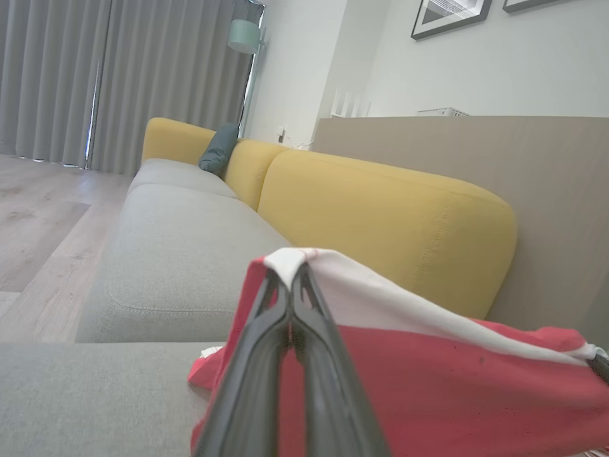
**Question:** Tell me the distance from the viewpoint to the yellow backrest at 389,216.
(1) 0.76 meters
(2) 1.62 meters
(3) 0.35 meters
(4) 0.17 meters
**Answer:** (1) 0.76 meters

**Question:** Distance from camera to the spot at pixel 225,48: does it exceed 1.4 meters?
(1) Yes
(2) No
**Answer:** (1) Yes

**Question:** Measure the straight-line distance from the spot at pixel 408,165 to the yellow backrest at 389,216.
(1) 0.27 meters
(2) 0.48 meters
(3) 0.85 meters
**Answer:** (2) 0.48 meters

